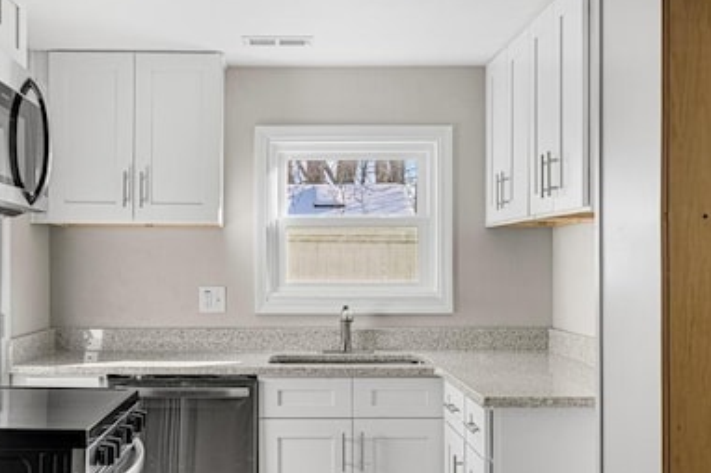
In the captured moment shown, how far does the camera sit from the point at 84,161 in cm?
396

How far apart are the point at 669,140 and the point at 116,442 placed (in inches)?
63.3

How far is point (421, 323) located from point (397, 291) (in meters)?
0.19

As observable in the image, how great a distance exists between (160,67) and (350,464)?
74.6 inches

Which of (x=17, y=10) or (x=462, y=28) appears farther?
(x=462, y=28)

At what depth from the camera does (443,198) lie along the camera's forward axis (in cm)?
438

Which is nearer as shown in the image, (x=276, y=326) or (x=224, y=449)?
(x=224, y=449)

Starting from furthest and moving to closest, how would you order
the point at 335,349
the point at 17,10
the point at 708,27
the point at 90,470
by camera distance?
the point at 335,349, the point at 17,10, the point at 90,470, the point at 708,27

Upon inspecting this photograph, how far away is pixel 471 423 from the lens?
3057mm

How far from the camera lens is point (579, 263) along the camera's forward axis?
155 inches

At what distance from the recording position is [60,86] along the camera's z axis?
395 cm

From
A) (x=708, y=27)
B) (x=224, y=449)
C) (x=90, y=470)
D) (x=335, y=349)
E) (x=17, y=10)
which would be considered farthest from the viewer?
(x=335, y=349)

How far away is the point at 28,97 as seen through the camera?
2.49 meters

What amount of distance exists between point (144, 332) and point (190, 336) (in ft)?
0.72

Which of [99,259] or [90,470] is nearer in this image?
[90,470]

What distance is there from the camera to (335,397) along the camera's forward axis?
3688 mm

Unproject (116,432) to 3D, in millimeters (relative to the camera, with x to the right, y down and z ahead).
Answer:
(-603, 495, 2249)

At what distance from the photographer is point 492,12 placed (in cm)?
347

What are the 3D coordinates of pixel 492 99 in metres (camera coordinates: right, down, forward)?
(0.61, -0.61, 4.19)

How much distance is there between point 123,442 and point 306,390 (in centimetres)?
142

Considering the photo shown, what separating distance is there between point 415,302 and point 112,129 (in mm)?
1607

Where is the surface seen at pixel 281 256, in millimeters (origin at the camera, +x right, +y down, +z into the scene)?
(-352, 94, 4354)

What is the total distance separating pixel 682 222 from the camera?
107 cm
